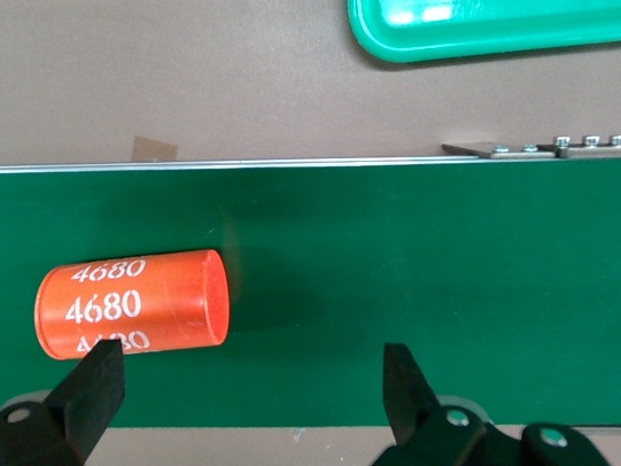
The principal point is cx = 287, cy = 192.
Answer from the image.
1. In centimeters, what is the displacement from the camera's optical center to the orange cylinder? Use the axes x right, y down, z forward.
(-5.6, 4.9, 19.9)
